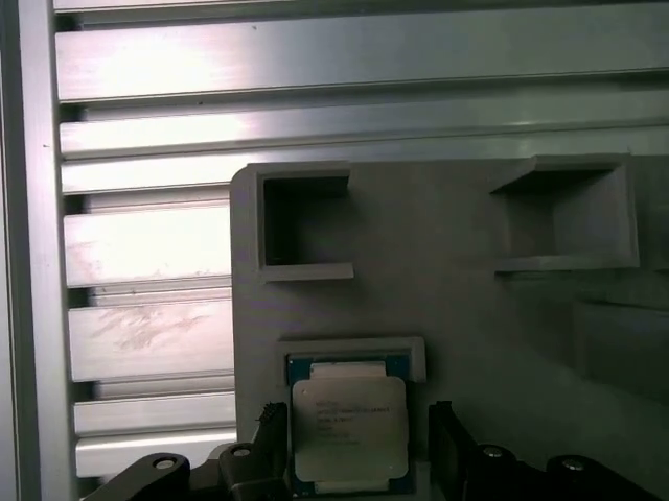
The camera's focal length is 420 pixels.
Operator: Give the depth of the cpu at pixel (348,428) relative to the camera. (Unit: millimetres)
Robot: 155
Operator: How far does the camera sit from the shallow grey nest at pixel (352,349) in millimetres?
Robot: 159
Operator: Tell me the distance from the viewpoint to the point at (273,303). (Unit: millimetres)
Robot: 171
